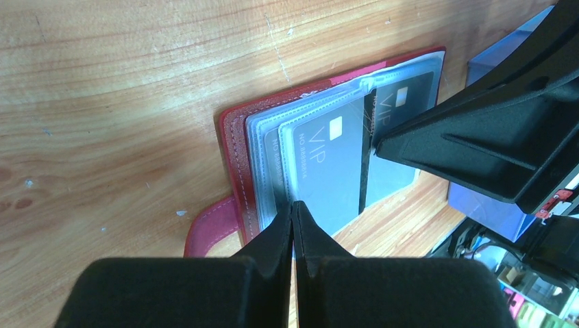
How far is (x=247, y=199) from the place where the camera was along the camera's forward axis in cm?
13.9

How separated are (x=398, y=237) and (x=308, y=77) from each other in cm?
20.9

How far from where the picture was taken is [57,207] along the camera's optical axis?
0.319 feet

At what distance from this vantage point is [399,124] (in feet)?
0.575

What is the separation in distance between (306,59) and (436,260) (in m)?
0.117

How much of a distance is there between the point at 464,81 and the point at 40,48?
0.867ft

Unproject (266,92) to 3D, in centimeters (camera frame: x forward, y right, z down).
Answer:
(12.8, -1.0, -3.1)

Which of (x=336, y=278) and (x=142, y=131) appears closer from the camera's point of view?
(x=336, y=278)

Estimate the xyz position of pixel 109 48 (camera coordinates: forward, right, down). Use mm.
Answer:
(88, -53, -34)

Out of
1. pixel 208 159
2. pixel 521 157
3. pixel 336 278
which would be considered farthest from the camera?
pixel 521 157

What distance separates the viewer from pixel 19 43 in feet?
0.252

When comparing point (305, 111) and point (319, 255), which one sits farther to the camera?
point (305, 111)

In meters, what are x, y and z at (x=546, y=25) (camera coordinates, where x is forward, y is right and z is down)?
(0.150, 0.133, -0.072)

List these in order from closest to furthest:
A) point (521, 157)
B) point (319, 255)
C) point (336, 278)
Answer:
point (336, 278) < point (319, 255) < point (521, 157)

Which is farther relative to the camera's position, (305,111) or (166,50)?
(305,111)

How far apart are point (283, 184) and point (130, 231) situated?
6.8 cm

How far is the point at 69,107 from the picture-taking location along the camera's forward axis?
0.088 metres

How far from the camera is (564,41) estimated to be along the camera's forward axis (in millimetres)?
141

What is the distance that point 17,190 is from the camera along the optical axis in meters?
0.089

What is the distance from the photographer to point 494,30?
0.232m

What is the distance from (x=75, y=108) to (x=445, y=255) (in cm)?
45.6

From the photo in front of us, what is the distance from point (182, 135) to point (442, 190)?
0.284 metres

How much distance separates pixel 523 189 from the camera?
0.156 meters
